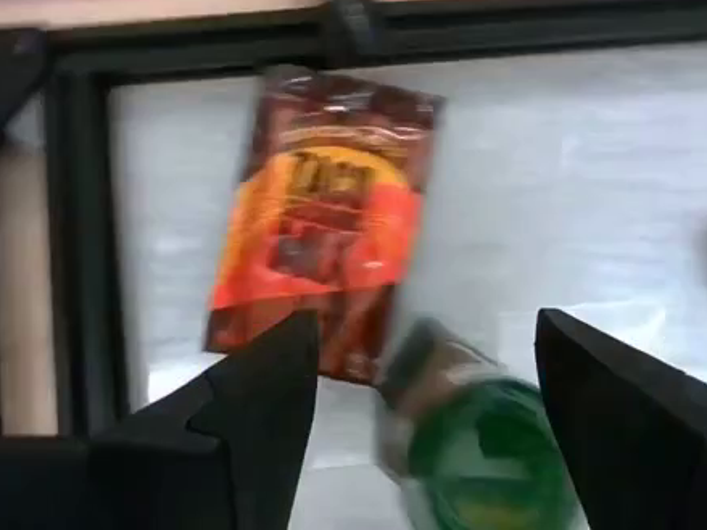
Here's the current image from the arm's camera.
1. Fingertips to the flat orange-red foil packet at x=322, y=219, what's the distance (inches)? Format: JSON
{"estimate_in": 4.5}
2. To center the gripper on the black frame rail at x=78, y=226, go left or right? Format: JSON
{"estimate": "left"}
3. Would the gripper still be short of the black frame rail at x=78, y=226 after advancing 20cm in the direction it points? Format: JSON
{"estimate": false}
